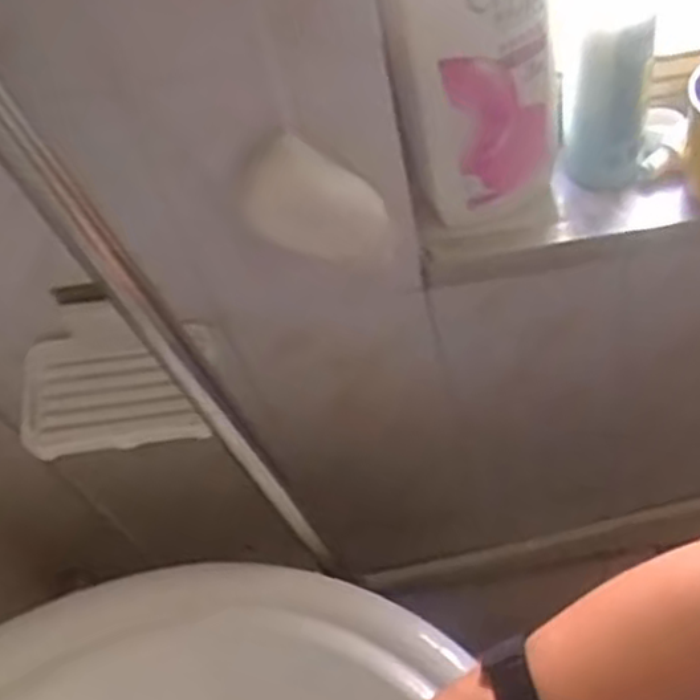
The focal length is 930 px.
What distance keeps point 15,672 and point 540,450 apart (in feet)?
1.611

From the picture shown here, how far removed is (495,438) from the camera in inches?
34.42

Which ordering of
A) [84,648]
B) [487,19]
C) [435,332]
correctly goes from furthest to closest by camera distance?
[435,332] > [84,648] > [487,19]

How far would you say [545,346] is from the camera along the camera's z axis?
2.506 feet

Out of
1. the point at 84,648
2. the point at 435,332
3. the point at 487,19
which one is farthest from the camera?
the point at 435,332

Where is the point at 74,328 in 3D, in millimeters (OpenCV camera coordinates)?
(-185, -12, 683)

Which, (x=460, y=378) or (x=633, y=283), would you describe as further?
(x=460, y=378)

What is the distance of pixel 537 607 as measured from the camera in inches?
42.18

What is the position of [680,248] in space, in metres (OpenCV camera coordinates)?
(0.246, -0.076, 0.672)

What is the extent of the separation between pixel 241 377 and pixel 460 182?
0.244 m

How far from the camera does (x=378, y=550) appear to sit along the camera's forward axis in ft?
3.260

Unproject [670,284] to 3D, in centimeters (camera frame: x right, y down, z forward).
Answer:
(25.0, -5.2, 70.5)

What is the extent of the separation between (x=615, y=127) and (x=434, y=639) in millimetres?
394

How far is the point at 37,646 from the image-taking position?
2.194ft

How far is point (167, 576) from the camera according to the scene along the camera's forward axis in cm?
70.9

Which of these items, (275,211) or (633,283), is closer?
(275,211)

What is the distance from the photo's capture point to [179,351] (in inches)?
23.15

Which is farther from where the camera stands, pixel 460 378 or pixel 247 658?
pixel 460 378

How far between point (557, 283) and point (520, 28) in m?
0.193

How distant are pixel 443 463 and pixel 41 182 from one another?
1.638ft

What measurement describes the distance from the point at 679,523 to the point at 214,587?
579mm

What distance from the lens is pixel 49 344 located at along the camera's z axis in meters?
0.698

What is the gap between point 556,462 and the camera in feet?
2.985
